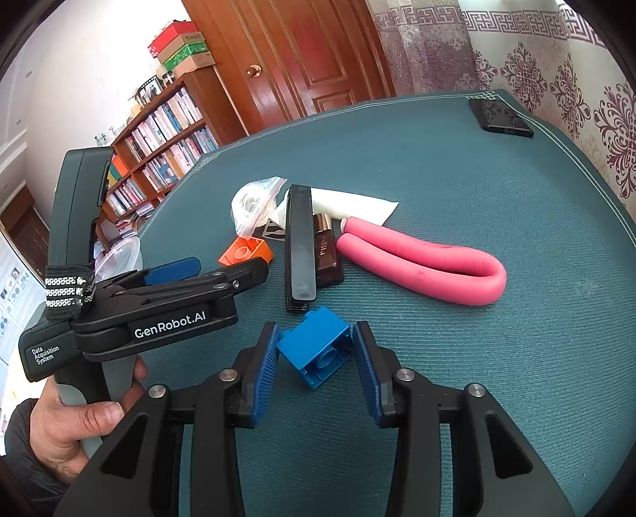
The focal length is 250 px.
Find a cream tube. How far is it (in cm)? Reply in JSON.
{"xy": [338, 205], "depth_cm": 18.9}
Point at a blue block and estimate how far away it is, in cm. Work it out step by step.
Location: (317, 347)
Opposite edges: (293, 365), (345, 321)
Apparent size = sqrt((345 - 293)^2 + (365 - 321)^2) = 68 px
Physical size: about 3.0 cm
Distance = focal length * physical size / apparent size = 250 * 3.0 / 68 = 11.0 cm
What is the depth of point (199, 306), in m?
0.106
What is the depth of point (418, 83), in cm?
38.3
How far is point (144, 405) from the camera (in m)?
0.053
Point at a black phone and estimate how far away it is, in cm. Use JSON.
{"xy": [495, 115], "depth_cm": 22.6}
